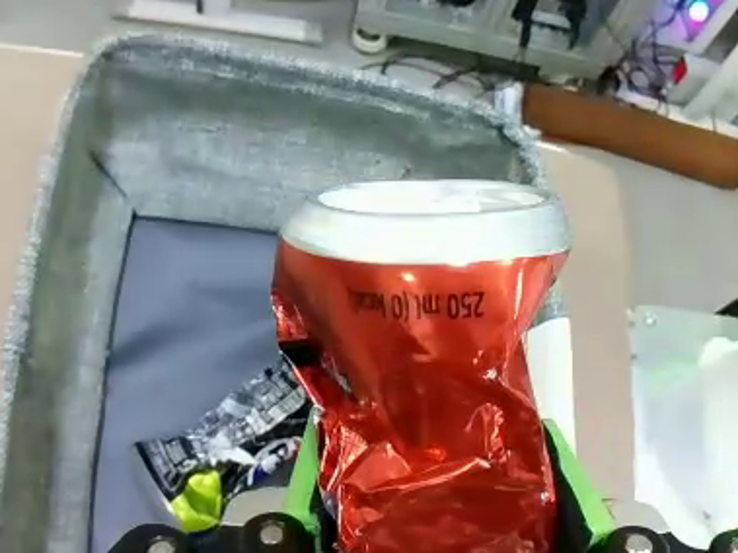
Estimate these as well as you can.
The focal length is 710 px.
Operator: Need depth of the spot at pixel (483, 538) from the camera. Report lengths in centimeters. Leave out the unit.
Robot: 11.5
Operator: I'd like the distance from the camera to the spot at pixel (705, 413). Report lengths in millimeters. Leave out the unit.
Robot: 395
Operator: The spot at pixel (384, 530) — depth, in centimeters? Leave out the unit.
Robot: 11.5
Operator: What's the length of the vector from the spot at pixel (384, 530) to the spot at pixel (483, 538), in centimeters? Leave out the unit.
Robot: 1.7
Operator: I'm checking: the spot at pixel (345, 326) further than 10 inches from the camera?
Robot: Nope.
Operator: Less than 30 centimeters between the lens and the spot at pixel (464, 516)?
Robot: Yep.
